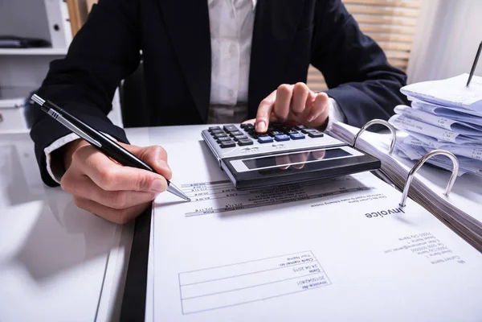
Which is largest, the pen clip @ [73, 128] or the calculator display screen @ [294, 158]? the calculator display screen
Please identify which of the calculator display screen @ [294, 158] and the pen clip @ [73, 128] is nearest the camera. the pen clip
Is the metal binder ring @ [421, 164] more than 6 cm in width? no
